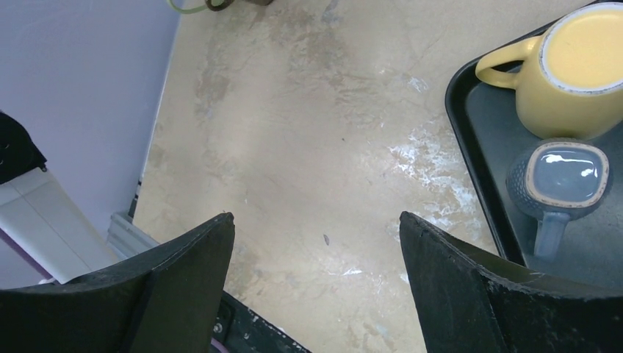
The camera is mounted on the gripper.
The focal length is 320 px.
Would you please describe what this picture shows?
Two black gripper fingers are spread above a worn, beige surface, with a yellow mug and a grey-blue item with a handle on a dark tray at the right and a pale blue surface at the left.

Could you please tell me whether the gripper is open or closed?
The gripper is open.

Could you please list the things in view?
Yellow mug, grey-blue handled item, dark tray, black gripper fingers, beige surface, pale blue surface, white and black object

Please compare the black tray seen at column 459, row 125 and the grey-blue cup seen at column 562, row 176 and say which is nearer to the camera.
the grey-blue cup

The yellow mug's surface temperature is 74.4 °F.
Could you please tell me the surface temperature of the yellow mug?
The yellow mug's surface temperature is 74.4 °F.

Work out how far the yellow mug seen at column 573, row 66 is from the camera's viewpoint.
19.4 centimeters

